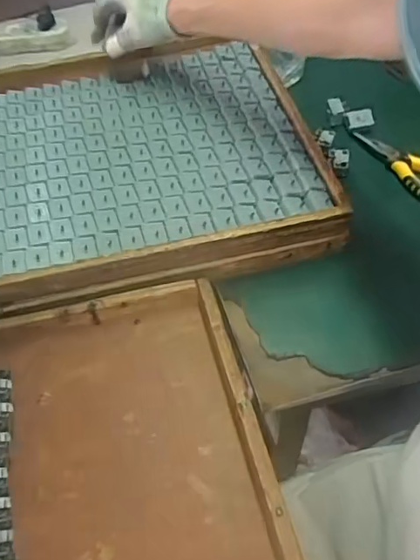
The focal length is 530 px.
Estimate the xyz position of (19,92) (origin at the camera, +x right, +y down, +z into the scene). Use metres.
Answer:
(-0.248, -0.243, 0.670)

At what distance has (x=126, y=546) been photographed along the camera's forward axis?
40.2 centimetres

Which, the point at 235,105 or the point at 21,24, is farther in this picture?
the point at 21,24

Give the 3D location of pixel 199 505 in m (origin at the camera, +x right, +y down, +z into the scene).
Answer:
(-0.009, 0.182, 0.421)

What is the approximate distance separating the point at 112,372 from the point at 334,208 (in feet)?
0.88

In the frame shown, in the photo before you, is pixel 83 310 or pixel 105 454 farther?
pixel 83 310

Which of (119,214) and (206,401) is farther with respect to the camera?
(119,214)

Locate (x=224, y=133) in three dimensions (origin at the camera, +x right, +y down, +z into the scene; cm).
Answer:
(1.4, -16.5, 60.4)

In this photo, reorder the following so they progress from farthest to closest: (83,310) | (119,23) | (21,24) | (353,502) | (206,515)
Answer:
(21,24), (119,23), (83,310), (353,502), (206,515)

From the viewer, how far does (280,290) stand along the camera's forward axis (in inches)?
21.69

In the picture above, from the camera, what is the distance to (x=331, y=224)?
53.3 centimetres

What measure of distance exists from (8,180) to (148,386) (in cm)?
27.6

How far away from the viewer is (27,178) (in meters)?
0.57

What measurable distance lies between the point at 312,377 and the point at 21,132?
431 millimetres

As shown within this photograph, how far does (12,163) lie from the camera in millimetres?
581

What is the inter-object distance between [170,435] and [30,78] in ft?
1.68

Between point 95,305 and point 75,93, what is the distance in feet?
1.02

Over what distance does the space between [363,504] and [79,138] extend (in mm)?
477

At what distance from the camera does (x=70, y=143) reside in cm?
59.8

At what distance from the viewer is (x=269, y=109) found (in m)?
0.63

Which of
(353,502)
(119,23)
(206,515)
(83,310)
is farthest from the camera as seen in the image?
(119,23)

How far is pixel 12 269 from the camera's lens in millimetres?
492

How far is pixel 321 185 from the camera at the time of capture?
554 millimetres
